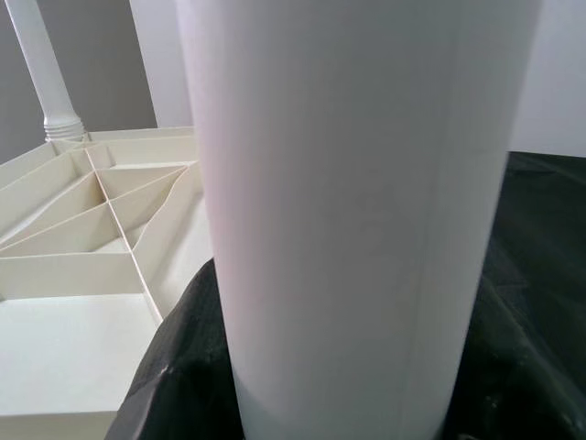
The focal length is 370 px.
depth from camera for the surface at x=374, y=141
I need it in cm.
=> 4.5
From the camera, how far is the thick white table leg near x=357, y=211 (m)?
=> 0.049
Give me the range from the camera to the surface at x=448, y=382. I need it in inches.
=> 2.3
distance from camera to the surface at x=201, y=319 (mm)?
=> 63
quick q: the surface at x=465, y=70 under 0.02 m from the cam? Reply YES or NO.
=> NO
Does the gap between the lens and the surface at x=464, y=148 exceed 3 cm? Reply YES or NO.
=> YES
